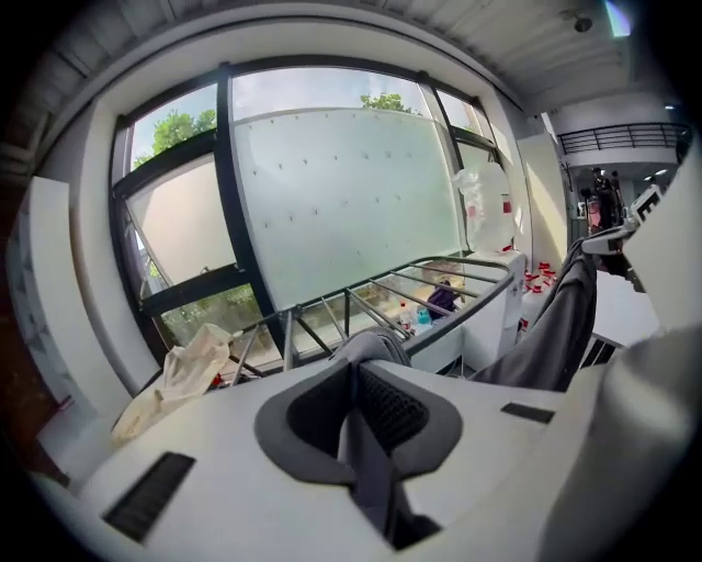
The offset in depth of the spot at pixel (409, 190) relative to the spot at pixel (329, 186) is 6.8 inches.
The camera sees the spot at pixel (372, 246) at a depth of 42.3 inches.
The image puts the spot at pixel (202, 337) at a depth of 16.8 inches.
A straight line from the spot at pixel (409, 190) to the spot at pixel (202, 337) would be 56.0 inches long.
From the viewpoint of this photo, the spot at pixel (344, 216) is 38.7 inches away.
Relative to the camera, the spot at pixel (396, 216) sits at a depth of 43.0 inches.
